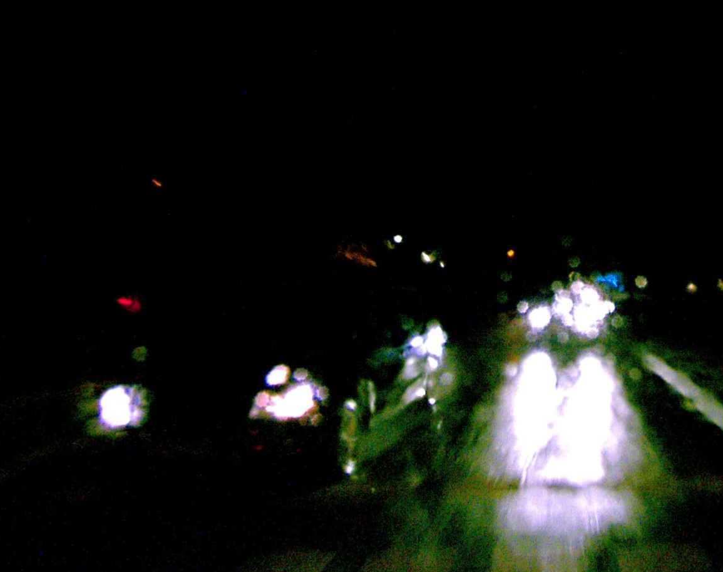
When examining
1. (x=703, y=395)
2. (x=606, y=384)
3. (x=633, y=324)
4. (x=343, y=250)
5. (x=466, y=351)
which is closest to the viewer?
(x=703, y=395)

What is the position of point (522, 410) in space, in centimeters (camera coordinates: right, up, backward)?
(215, -173, -767)

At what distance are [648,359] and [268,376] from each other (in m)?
9.07

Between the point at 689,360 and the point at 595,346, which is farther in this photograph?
the point at 595,346

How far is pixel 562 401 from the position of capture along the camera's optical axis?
7.59 m

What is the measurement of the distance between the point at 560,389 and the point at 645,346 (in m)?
4.60

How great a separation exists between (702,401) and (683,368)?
2124 mm

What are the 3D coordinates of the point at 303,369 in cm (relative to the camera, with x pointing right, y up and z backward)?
(-44, -65, -481)

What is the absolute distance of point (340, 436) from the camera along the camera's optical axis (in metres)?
4.81

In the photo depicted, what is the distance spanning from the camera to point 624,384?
327 inches

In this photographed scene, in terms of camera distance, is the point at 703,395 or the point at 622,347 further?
the point at 622,347

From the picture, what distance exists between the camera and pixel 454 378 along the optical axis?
10.9 meters

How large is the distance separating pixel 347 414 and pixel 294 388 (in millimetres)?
774

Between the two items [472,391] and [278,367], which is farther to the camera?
[472,391]

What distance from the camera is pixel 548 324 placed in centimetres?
1655

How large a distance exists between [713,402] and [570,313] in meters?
10.5

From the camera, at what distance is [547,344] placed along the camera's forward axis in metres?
14.5

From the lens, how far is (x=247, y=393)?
464 cm

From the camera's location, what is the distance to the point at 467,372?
11670mm

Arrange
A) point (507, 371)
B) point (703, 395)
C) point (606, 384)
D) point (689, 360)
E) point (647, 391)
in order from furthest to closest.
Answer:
point (507, 371) → point (689, 360) → point (606, 384) → point (647, 391) → point (703, 395)

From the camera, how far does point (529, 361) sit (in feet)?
42.0

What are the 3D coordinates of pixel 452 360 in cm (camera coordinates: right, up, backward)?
(212, -182, -1394)

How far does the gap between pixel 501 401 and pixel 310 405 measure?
4382 mm
